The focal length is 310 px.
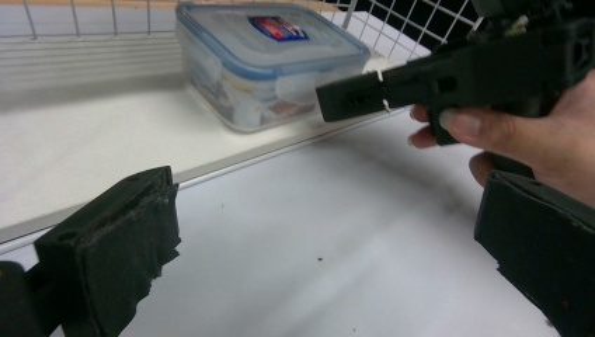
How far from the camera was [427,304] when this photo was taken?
16.8cm

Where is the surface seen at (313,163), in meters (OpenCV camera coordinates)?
(0.012, -0.004, 0.224)

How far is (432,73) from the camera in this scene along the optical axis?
0.154 m

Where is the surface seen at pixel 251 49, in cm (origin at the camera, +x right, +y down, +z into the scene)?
(-2.7, -7.1, 18.1)

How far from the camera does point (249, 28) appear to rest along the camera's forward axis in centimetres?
19.9

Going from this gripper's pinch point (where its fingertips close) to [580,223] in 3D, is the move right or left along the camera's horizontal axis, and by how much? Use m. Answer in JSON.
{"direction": "right", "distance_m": 0.050}

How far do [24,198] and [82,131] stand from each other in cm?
4.8

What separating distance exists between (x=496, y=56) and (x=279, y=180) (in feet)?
0.444

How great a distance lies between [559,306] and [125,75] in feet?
0.820

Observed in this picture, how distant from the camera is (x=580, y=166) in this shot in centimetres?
14.8

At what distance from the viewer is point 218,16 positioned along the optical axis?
0.199 meters

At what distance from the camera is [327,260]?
0.170 m

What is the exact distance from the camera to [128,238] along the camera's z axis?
0.209 feet

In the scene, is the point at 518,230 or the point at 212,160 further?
the point at 212,160

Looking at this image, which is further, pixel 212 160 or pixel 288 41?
pixel 288 41

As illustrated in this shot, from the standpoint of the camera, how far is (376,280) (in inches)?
6.69

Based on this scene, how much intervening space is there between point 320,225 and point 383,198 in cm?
5.9

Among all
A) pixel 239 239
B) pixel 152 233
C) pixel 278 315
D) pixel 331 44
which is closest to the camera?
pixel 152 233

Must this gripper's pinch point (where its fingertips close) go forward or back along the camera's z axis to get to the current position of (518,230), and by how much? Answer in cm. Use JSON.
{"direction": "back", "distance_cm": 3.5}

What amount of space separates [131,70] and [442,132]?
213 millimetres

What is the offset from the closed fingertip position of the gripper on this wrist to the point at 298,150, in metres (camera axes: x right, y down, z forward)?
(-0.009, -0.015, 0.118)

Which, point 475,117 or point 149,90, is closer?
point 475,117

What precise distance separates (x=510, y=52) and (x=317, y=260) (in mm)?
138

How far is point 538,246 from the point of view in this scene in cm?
7.2

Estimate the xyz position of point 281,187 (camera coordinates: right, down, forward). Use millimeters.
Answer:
(-11, 12, 199)

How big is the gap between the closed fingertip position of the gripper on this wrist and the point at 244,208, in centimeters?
8.2

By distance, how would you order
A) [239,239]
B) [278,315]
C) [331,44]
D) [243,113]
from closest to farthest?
[278,315] → [239,239] → [243,113] → [331,44]
